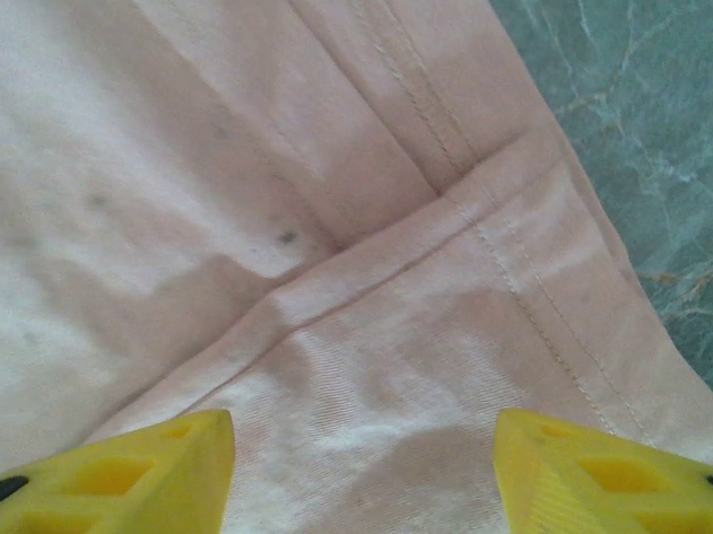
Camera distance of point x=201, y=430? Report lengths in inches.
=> Relative to the camera, point x=201, y=430 sits at a depth of 3.1 in.
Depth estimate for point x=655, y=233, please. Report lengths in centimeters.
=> The distance between the lens and point x=655, y=233 is 11.0 cm.
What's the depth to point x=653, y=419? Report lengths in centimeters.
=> Point x=653, y=419 lies at roughly 12.1 cm from the camera.
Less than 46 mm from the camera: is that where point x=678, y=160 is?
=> No.
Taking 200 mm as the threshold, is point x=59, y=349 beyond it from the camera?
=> No.
